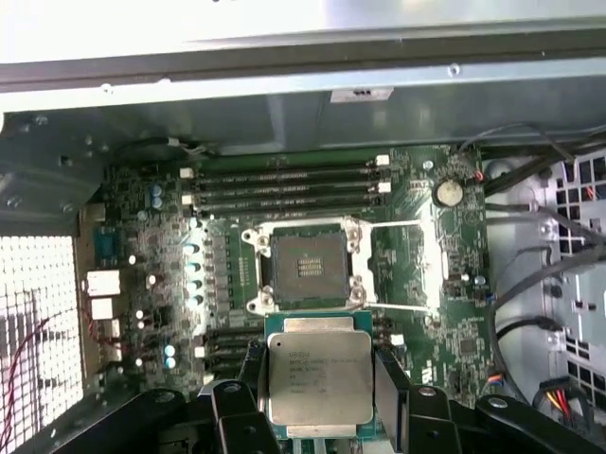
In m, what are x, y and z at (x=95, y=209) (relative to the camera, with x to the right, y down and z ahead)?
(-0.151, -0.018, 0.274)

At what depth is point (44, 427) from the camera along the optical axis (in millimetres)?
216

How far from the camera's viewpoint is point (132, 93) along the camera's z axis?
14.8 centimetres

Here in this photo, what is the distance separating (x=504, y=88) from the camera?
7.53 inches

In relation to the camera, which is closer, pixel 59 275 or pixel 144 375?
pixel 59 275

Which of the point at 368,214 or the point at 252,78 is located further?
the point at 368,214

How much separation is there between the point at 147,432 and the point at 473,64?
0.552 feet

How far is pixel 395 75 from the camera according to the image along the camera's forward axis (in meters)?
0.149

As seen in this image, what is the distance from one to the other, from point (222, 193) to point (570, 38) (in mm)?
232

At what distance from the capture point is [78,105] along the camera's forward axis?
0.149 metres

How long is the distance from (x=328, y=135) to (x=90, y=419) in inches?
9.96

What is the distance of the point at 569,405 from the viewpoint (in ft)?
0.852

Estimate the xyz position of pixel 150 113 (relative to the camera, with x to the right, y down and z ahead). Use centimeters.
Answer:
(-8.1, -6.5, 20.1)

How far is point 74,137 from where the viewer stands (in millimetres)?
215

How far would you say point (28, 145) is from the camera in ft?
0.598

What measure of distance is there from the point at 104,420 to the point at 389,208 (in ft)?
0.823

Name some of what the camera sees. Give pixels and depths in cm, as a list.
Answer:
- motherboard (417, 265): 30.0 cm
- cpu (318, 378): 15.3 cm
- socket (309, 267): 29.6 cm
